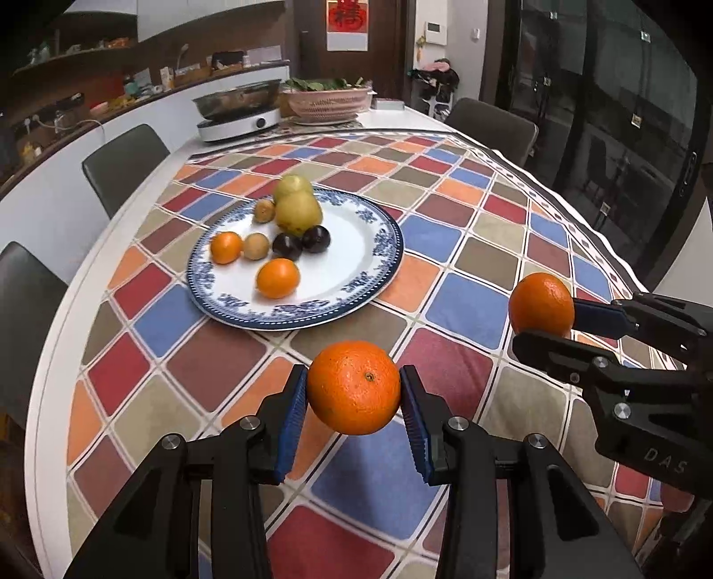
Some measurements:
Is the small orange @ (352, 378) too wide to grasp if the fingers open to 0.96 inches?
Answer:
Yes
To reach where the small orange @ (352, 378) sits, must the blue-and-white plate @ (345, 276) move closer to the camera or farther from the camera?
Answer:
Closer
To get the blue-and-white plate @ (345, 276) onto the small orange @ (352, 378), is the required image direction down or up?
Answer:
Down
